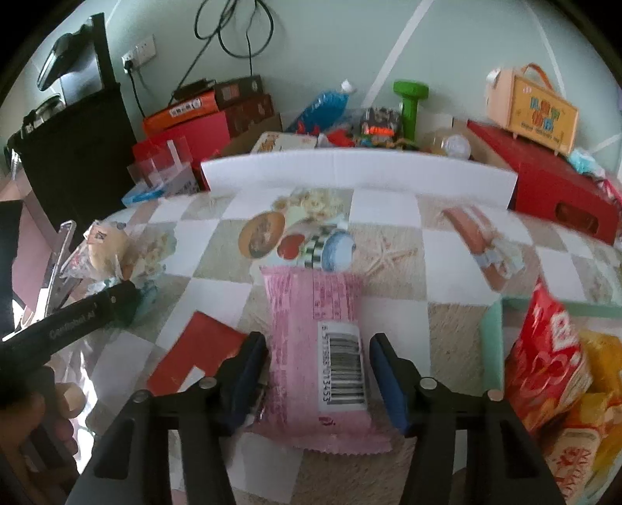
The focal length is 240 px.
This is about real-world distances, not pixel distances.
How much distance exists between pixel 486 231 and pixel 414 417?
7.30 inches

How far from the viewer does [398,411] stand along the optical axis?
0.222 ft

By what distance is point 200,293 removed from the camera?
0.172m

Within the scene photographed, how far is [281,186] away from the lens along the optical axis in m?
0.247

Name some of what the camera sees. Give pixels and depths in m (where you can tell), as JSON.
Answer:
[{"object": "green tray", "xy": [492, 330], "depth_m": 0.104}, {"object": "green dumbbell", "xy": [408, 101], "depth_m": 0.358}, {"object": "red box", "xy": [194, 359], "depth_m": 0.109}, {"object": "red crisp bag", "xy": [552, 350]}, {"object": "white board", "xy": [358, 173], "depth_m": 0.243}, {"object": "pink snack pack", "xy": [323, 350], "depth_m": 0.097}]

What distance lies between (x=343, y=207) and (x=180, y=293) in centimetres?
15.9

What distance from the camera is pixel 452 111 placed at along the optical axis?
37.3 centimetres

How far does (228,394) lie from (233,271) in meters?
0.125

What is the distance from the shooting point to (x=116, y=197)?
1.321 ft

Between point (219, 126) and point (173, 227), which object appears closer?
point (173, 227)

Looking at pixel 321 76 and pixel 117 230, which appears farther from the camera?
pixel 321 76

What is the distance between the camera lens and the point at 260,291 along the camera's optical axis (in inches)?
6.55

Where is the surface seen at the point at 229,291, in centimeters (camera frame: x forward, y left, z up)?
(16.9, 6.4, -1.3)

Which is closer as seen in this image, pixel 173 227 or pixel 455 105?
pixel 173 227

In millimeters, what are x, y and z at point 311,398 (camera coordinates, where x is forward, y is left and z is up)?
(85, 1, -49)

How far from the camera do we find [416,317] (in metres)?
0.139

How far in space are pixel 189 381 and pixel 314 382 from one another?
2.60 inches

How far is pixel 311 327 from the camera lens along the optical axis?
0.338ft
